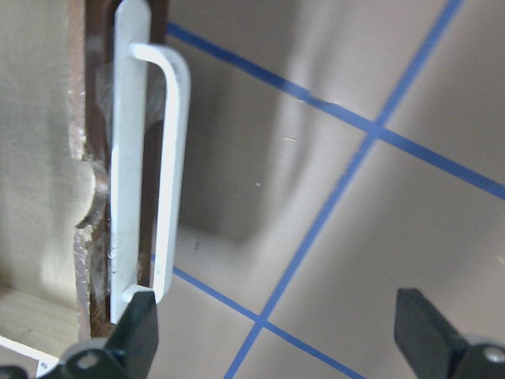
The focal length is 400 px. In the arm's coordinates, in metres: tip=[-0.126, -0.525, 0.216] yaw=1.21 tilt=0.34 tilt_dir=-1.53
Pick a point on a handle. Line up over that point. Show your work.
Handle: pixel (133, 14)
Spot straight below the gripper: (339, 168)
Error right in the picture ≈ -0.089 m
Error up in the picture ≈ 0.114 m
Picture right, in the arm's axes = (cos(yaw), sin(yaw)) = (cos(1.21), sin(1.21)) = (0.353, 0.936)
Picture up, in the arm's axes = (-sin(yaw), cos(yaw)) = (-0.936, 0.353)
Move = error right × picture right + error up × picture up = -0.089 × (0.353, 0.936) + 0.114 × (-0.936, 0.353) = (-0.138, -0.043) m
Goal = tip + move = (-0.126, -0.525) + (-0.138, -0.043) = (-0.264, -0.568) m
Distance to move = √((-0.138)² + (-0.043)²) = 0.145 m
Already lined up (within 0.02 m)? 0.145 ≥ 0.02, so no
